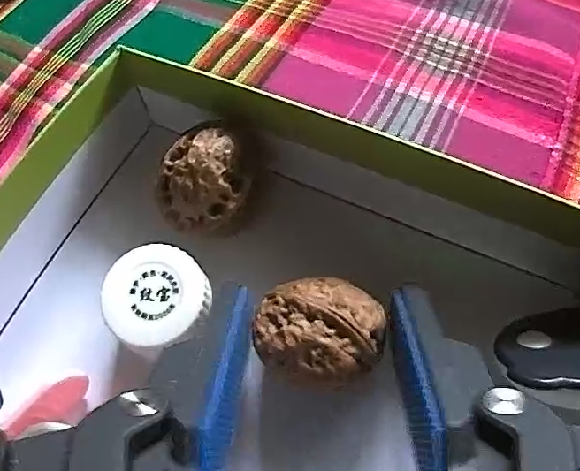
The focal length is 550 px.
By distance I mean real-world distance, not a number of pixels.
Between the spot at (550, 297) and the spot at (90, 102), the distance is 135 mm.
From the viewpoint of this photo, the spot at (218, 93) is 138 mm away.
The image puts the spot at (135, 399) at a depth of 84 mm.
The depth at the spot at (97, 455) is 71 mm.
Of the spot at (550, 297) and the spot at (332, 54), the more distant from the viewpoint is the spot at (332, 54).
